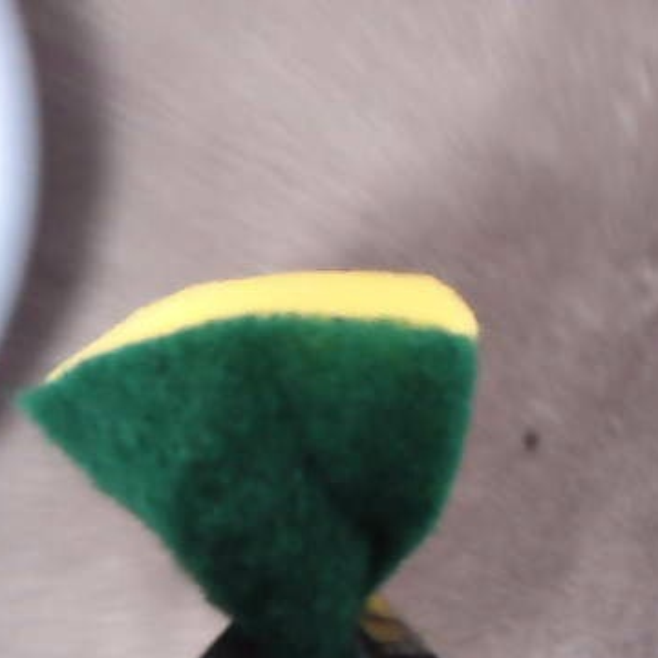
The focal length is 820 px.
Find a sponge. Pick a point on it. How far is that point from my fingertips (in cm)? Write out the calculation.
Where the fingertips would meet: pixel (322, 634), depth ~ 12.3 cm
Sponge: pixel (275, 419), depth ~ 10.3 cm
Forward = object depth - fingertip depth = 10.3 - 12.3 = -2.0 cm
Right of the fingertips ~ -0.6 cm
Down from the fingertips ~ -3.2 cm
Total distance = sqrt(forward**2 + right**2 + down**2) = sqrt((-2.0)**2 + (-0.6)**2 + (-3.2)**2) = 3.8 cm
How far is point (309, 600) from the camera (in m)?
0.102
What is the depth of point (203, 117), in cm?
19.5
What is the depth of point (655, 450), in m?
0.195
